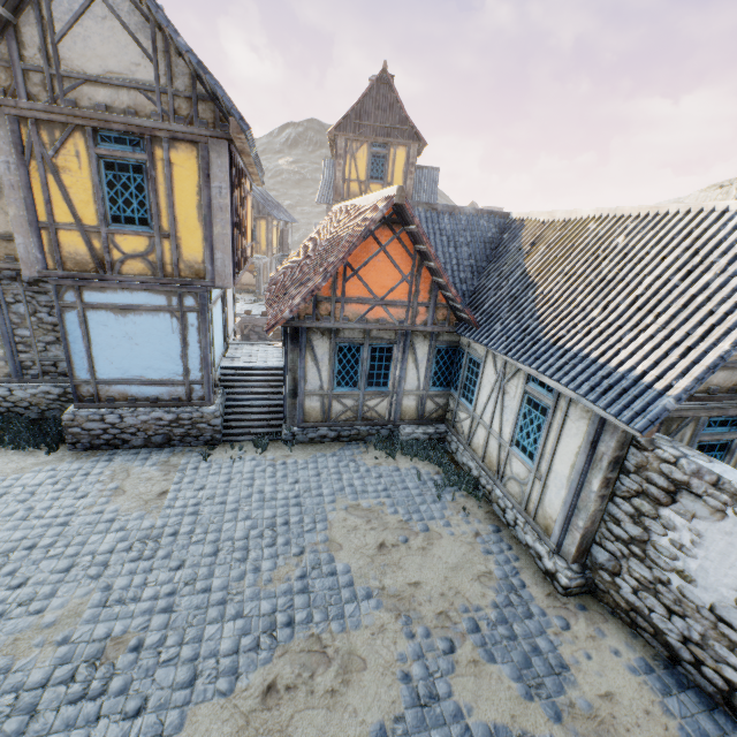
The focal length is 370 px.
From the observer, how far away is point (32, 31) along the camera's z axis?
6363mm

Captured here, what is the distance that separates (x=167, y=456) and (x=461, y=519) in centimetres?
697

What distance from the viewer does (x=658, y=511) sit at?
17.5 feet

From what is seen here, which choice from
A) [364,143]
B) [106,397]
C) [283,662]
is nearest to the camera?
[283,662]

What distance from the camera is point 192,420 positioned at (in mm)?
9133

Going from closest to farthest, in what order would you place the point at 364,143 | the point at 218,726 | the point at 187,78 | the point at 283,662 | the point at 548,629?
1. the point at 218,726
2. the point at 283,662
3. the point at 548,629
4. the point at 187,78
5. the point at 364,143

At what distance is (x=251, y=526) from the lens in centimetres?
707

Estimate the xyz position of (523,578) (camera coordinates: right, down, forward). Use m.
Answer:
(2.75, 3.73, 6.54)

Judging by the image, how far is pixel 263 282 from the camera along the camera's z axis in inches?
1188

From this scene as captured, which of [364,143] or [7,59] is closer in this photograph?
[7,59]

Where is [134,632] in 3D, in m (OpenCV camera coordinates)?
(-3.24, 3.66, 5.10)

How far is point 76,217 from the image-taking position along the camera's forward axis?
742cm

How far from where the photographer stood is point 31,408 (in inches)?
382

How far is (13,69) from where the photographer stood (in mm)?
6438

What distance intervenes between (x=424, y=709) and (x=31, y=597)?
5.79m

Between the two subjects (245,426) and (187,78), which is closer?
(187,78)

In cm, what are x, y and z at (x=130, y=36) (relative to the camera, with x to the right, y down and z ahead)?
(-428, -598, 664)

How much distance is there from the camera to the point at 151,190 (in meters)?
7.54

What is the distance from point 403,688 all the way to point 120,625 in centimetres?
399

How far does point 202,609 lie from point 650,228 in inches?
389

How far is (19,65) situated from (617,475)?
483 inches

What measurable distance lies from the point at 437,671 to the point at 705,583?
379 cm
